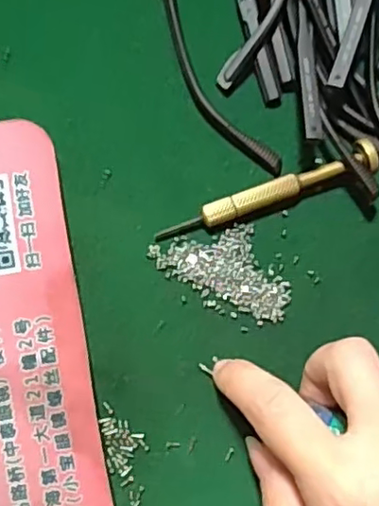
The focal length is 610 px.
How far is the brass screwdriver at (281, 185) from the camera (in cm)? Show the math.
Opposite edges: (154, 241), (376, 148)
Actual span across the line of sight ~ 9.8 cm
Apparent span = sqrt((376 - 154)**2 + (241 - 148)**2) = 241 px
Depth = focal length * actual span / apparent span = 610 * 9.8 / 241 = 24.8 cm
